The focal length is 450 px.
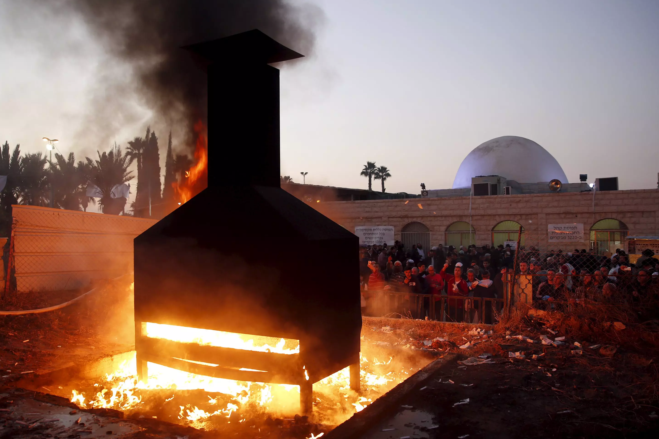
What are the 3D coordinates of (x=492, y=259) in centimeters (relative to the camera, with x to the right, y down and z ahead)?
(493, 123, 1372)

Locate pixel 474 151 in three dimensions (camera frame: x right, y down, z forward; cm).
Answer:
(1117, -523, 3490)

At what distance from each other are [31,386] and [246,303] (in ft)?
9.67

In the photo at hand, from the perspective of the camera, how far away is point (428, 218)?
2391 cm

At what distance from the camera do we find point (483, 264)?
1206 cm

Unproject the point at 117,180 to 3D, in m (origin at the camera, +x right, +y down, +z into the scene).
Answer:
(-13.31, -2.42, 28.54)

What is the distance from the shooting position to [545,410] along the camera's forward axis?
4.57m

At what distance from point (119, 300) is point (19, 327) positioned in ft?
6.09

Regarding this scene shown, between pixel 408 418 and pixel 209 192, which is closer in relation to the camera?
pixel 408 418

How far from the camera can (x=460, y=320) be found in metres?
9.09

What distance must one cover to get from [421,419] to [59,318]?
7.76 metres

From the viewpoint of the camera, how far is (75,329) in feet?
28.3

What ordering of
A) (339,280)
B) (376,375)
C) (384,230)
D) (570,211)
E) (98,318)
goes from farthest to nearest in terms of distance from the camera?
(384,230), (570,211), (98,318), (376,375), (339,280)

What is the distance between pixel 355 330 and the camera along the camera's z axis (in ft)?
18.6

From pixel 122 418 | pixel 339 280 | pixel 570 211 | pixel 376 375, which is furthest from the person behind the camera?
pixel 570 211

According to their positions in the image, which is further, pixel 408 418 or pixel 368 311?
pixel 368 311

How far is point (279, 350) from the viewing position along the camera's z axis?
5.64 metres

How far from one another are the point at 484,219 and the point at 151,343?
19831 mm

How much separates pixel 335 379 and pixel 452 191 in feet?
84.7

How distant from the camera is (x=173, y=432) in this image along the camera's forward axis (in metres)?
4.07

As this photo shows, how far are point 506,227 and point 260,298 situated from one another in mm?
20014

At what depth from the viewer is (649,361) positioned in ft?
18.9
